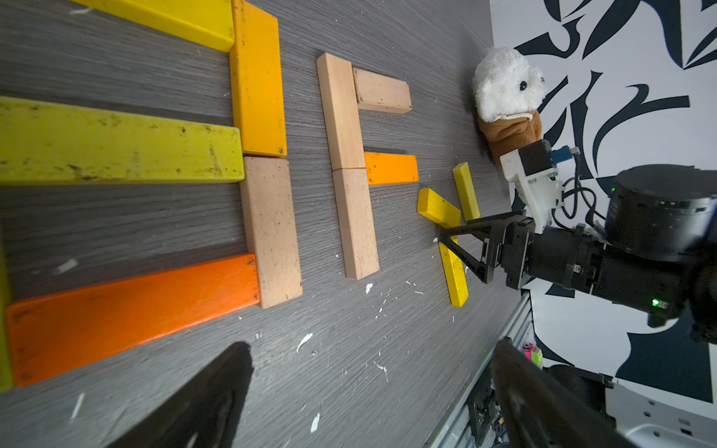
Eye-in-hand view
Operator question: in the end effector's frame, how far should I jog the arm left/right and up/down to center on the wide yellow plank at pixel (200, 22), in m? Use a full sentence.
In the end effector's frame, pointing the fingers straight at the wide yellow plank at pixel (200, 22) calls for a shift of 0.092 meters to the left and 0.115 meters up.
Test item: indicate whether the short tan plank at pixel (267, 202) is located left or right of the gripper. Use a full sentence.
The side of the gripper that the short tan plank at pixel (267, 202) is on is the left.
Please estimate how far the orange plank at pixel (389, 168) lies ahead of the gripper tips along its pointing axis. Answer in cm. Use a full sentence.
In the gripper's forward direction, the gap from the tips to the orange plank at pixel (389, 168) measures 18.8 centimeters.
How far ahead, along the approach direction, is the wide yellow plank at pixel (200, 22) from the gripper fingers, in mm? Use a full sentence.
Only counting the approach direction, the wide yellow plank at pixel (200, 22) is forward of the fingertip plane by 108 millimeters.
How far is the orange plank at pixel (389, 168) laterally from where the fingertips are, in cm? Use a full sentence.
With respect to the gripper tips, the lateral displacement of the orange plank at pixel (389, 168) is 2.6 centimeters to the right.
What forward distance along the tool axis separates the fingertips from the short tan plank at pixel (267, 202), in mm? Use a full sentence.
Counting only the direction the gripper points, the short tan plank at pixel (267, 202) is ahead of the jaw tips by 84 millimeters.
